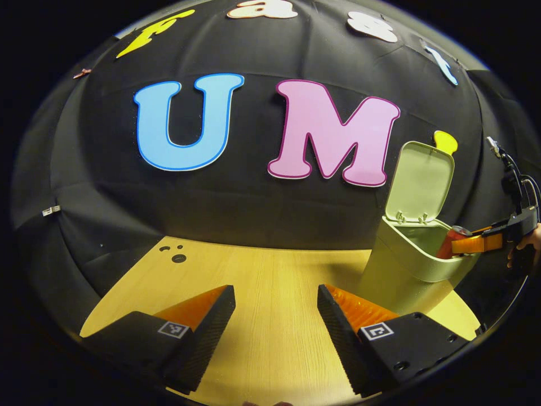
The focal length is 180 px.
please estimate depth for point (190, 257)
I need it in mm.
559 mm

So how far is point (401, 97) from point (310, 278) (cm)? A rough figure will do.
70 cm

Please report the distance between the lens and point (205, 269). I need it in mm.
509 mm

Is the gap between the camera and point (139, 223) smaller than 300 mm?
no

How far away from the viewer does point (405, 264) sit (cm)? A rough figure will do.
22 cm

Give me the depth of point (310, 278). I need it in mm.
497 mm

